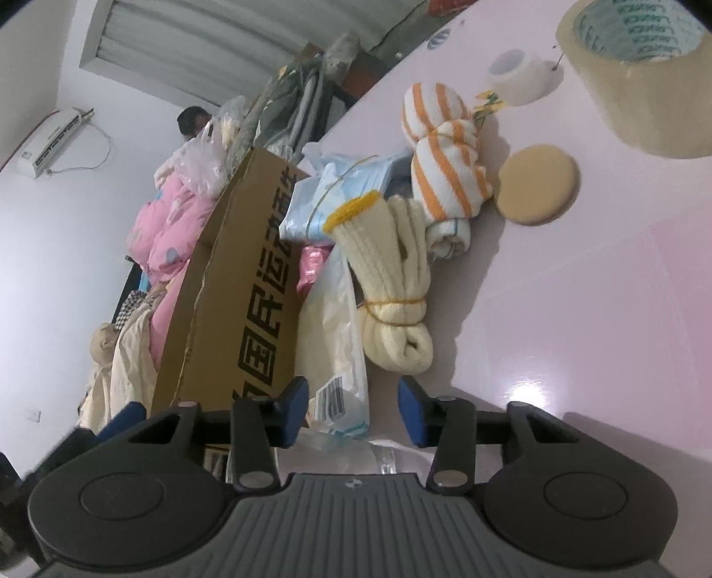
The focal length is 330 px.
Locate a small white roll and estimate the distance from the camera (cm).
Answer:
(521,76), 15.5 cm

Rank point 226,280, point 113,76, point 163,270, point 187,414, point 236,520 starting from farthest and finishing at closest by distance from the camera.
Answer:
point 113,76
point 163,270
point 226,280
point 187,414
point 236,520

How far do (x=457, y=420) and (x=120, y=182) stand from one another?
3180mm

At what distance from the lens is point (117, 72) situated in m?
1.887

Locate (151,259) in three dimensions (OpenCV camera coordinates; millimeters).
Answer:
(-539, -119, 763)

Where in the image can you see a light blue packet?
(329, 200)

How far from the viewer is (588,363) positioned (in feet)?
0.362

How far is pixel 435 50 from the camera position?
29.6 centimetres

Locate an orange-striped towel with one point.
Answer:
(445, 169)

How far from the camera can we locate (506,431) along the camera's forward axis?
0.081m

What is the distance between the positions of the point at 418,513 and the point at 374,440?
151mm

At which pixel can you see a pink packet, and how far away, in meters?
[312, 267], 0.252 meters

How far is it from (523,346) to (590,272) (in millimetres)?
47

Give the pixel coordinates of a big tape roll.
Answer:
[645, 76]

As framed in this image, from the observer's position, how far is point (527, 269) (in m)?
0.149

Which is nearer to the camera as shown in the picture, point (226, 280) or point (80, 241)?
point (226, 280)

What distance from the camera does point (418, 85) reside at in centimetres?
19.5

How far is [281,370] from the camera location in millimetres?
247

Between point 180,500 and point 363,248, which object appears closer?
point 180,500

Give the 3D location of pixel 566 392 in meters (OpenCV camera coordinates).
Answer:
(0.088, 0.036, 0.115)

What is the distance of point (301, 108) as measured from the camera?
30.78 inches

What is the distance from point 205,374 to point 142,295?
0.720 metres
